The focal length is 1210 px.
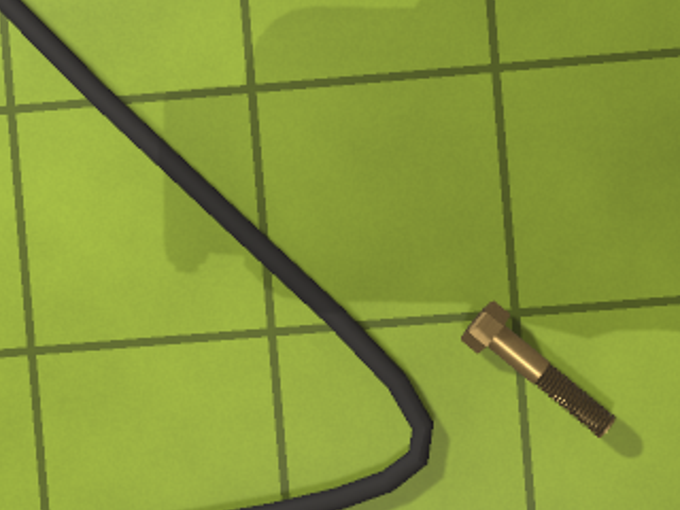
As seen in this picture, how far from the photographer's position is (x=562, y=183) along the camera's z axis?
0.252 metres

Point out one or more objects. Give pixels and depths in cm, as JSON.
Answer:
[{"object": "bolt", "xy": [534, 368], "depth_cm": 24.6}]

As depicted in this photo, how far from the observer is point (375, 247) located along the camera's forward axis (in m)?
0.257

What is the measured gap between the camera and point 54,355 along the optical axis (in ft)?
0.866

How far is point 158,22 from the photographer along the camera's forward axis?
0.851ft

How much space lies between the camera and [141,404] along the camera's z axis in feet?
0.861
